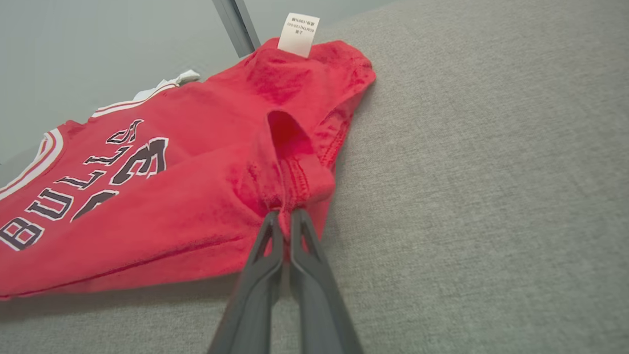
> Suppose the picture is rotated 270 degrees clockwise. Is the garment located at [140, 200] then in the bottom or top half?
Bottom
> Suppose another picture is butted against this photo's right edge. Is the garment located at [140, 200] nearer that shared border than the opposite edge?
No
